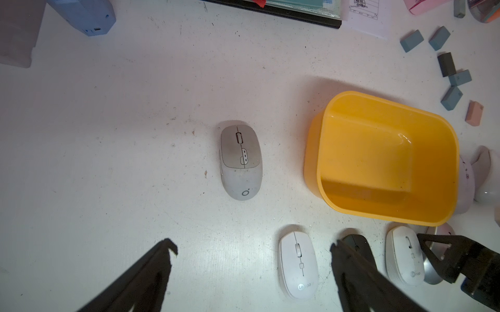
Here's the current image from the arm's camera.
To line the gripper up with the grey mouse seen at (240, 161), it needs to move 1.4 centimetres left.
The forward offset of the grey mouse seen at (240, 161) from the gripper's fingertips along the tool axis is 15.3 centimetres.
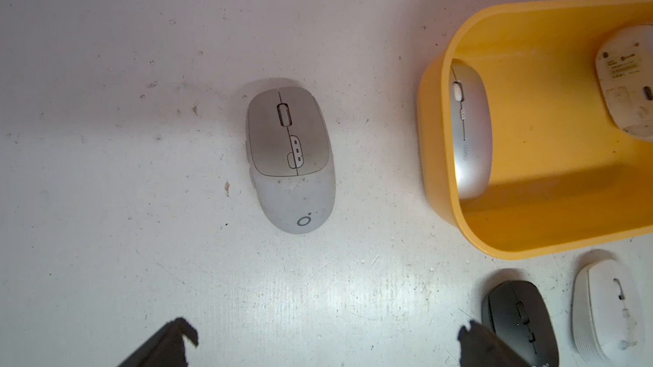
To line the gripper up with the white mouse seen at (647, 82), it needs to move 26.8 centimetres right.
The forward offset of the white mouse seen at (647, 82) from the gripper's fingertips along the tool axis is 18.7 centimetres.
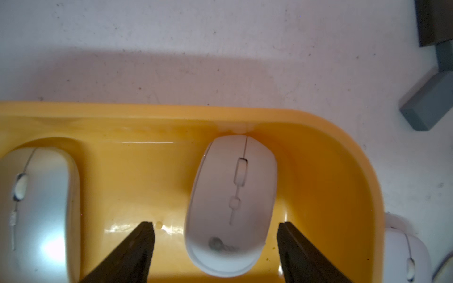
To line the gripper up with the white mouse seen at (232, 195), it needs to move 0.6 centimetres right.
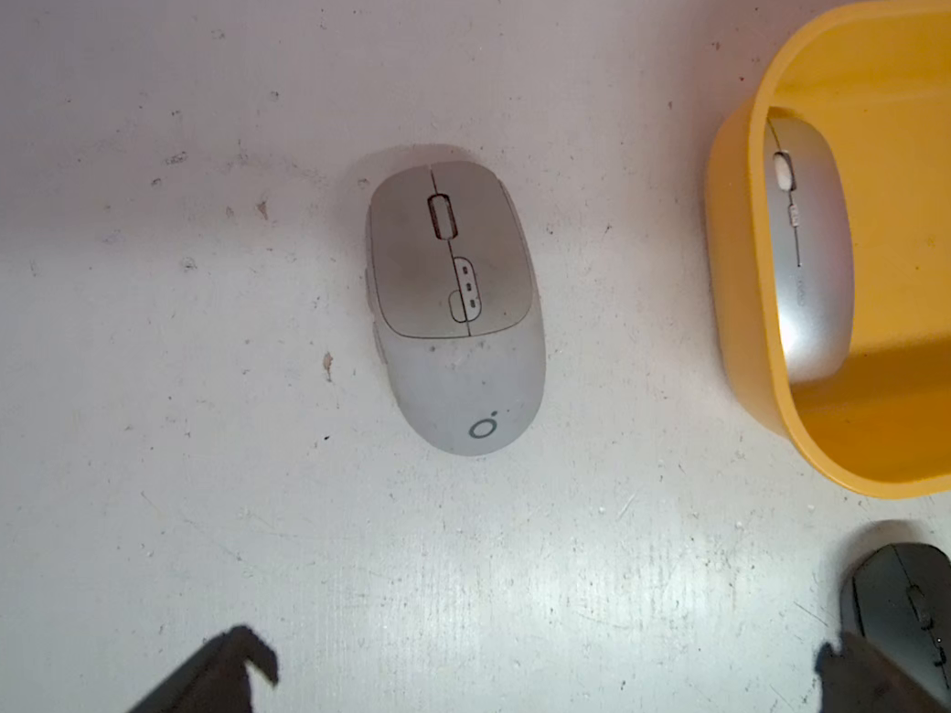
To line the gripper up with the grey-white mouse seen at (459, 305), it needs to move 2.7 centimetres left.
